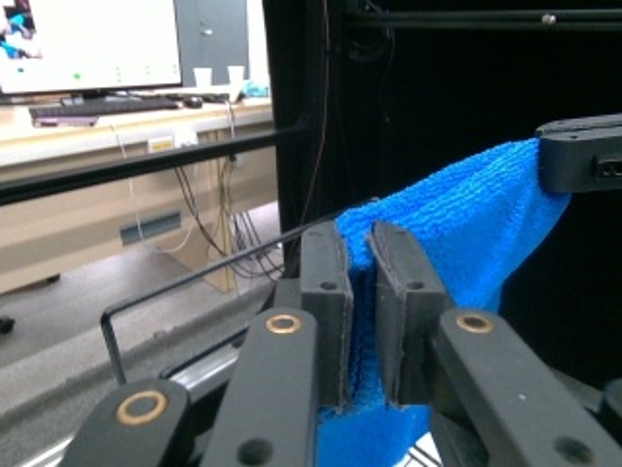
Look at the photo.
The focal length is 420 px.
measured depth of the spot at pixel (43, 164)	1.11 metres
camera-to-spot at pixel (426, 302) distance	0.07 metres
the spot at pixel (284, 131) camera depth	1.27 metres
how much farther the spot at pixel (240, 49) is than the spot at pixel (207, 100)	2.69 metres
